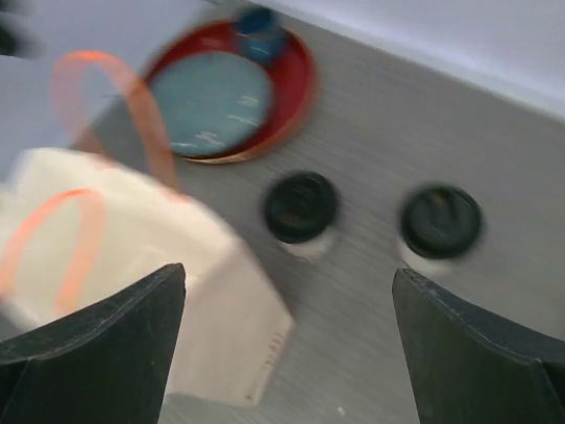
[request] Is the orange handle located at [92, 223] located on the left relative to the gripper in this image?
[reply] Yes
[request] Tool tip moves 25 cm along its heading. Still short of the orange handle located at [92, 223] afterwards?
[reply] No
